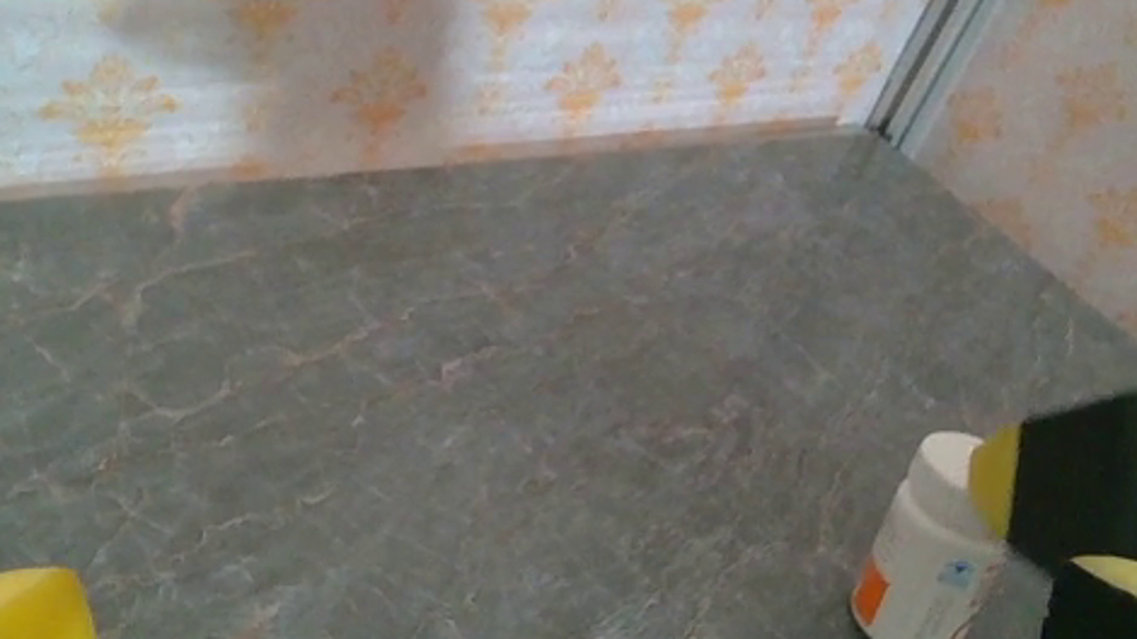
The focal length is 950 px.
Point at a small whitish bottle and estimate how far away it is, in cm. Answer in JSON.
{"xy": [935, 562], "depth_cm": 33.9}
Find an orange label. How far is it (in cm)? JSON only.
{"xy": [869, 591], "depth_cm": 36.6}
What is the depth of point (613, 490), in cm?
40.4
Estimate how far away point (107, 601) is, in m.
0.306
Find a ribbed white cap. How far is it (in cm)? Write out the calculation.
Pixel: (939, 470)
Endpoints: (938, 432), (956, 534)
Span in the image = √((956 − 938)² + (534 − 432)²) = 104 px
True span ≈ 3.6 cm
Distance from the camera = focal length × true span / span in the image = 950 × 3.6 / 104 = 32.9 cm
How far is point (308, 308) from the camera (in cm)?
43.7
